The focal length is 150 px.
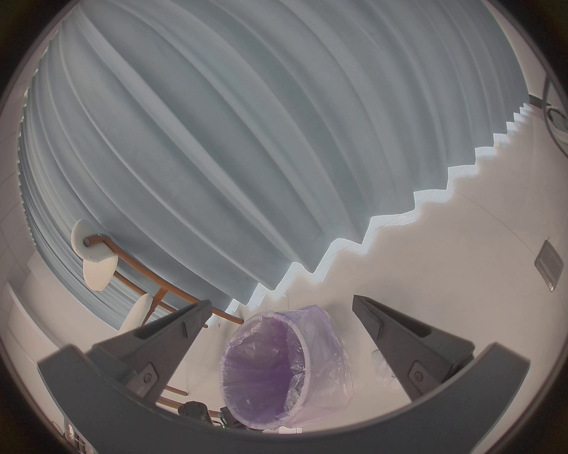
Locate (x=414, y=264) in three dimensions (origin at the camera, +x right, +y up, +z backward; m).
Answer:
(0.393, -0.111, -0.369)

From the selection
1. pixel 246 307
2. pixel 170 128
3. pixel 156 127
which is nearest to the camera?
pixel 170 128

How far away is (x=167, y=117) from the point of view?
271mm

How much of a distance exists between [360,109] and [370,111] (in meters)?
0.03

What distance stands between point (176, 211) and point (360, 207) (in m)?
0.59

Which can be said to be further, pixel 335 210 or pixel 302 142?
pixel 335 210

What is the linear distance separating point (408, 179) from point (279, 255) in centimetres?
56.6

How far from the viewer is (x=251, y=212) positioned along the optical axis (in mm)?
430

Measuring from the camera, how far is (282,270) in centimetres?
65.2

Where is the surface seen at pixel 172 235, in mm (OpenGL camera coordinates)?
(-416, -31, -498)

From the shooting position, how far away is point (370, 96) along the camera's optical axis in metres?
0.29

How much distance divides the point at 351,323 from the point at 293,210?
0.39 m

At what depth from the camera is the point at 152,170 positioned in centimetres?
35.6

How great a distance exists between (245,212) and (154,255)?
479 mm

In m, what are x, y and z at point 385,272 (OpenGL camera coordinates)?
(0.318, -0.141, -0.415)

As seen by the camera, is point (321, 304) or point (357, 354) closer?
point (357, 354)

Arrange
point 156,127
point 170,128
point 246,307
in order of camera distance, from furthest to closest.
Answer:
point 246,307 > point 156,127 > point 170,128

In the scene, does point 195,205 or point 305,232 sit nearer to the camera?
point 195,205

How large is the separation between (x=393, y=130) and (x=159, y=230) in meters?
0.83

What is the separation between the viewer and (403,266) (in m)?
0.39

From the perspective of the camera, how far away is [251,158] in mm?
408

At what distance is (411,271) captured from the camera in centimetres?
36.1

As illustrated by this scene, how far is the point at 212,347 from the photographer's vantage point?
638 millimetres
